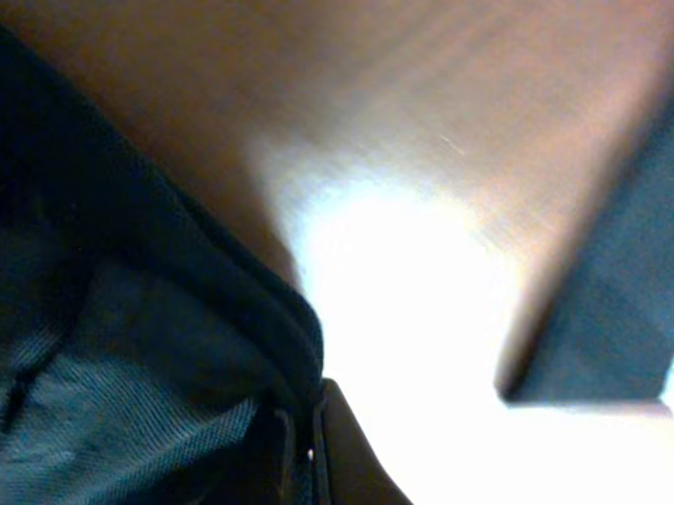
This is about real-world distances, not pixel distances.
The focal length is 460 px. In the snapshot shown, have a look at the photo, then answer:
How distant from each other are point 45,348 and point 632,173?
0.12 meters

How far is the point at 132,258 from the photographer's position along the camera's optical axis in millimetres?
84

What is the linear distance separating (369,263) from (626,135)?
5.6 centimetres

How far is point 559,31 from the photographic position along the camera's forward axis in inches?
3.17

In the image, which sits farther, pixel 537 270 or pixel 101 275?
pixel 537 270

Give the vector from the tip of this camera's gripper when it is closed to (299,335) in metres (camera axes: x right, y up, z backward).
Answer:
(0.000, 0.017, -0.001)

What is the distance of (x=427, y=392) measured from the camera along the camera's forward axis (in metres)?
0.12

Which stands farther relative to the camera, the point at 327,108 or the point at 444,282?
the point at 444,282

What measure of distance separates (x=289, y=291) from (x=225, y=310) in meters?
0.01

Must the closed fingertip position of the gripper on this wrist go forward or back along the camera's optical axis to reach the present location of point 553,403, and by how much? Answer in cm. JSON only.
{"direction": "forward", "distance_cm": 3.1}

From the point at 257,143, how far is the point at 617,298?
0.294ft

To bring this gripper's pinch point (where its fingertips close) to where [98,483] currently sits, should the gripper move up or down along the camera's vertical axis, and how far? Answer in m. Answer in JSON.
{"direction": "down", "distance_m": 0.018}

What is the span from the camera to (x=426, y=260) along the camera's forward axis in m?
0.10

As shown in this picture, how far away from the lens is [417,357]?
0.367ft

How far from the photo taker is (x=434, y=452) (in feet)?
0.43

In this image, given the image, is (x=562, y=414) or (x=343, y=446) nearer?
(x=343, y=446)

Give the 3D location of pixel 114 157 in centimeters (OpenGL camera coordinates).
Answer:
(-3.8, 1.6, -7.5)

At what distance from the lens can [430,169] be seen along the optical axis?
0.09m

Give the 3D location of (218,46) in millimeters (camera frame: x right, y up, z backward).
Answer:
(-19, 33, -71)

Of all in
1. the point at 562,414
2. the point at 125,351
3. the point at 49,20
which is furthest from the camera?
the point at 562,414

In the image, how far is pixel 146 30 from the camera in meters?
0.07

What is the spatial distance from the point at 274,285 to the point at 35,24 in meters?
0.06

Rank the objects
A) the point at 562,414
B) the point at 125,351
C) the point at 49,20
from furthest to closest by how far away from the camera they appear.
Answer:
the point at 562,414, the point at 125,351, the point at 49,20

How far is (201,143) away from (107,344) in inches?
1.72

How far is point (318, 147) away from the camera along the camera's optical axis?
82 mm

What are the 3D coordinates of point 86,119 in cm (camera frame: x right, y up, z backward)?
(-4.1, 2.2, -7.1)

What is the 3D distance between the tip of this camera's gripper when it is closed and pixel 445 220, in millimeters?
50
